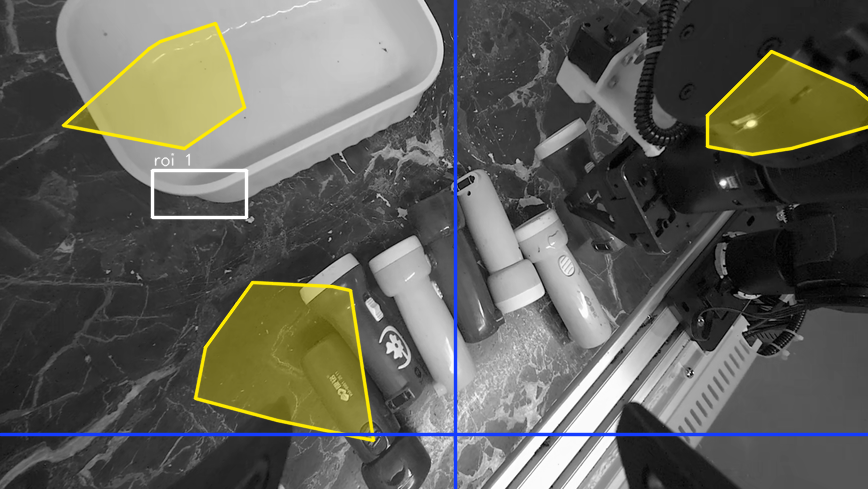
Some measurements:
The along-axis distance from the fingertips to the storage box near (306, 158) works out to 19.8 cm.
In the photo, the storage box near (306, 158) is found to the left of the gripper.
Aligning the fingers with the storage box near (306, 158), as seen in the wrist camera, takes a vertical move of 1.4 cm up.
